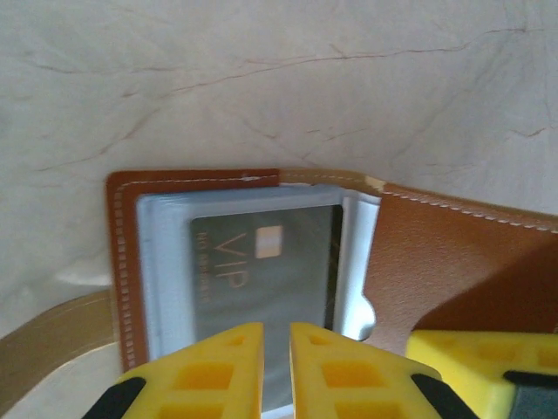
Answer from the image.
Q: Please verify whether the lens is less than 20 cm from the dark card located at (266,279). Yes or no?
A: Yes
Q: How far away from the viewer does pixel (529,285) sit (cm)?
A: 9.6 cm.
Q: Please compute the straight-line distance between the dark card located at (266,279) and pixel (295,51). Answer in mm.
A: Around 79 mm.
